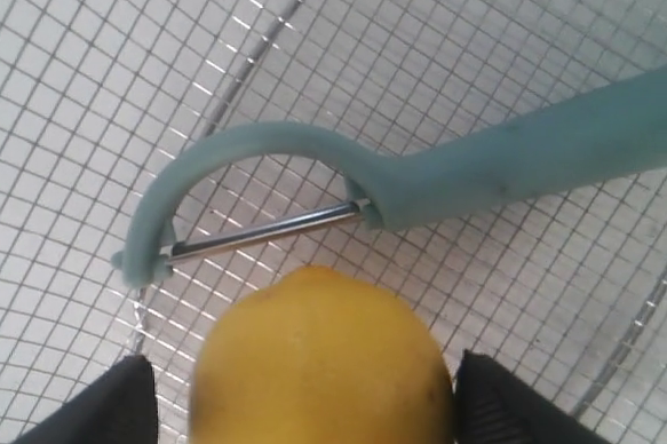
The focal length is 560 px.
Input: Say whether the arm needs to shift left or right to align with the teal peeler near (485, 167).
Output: Right.
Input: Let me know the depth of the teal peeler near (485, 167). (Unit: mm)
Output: About 131 mm.
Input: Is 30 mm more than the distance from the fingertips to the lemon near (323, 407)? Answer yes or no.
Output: Yes.
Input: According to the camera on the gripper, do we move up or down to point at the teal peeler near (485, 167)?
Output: Up.
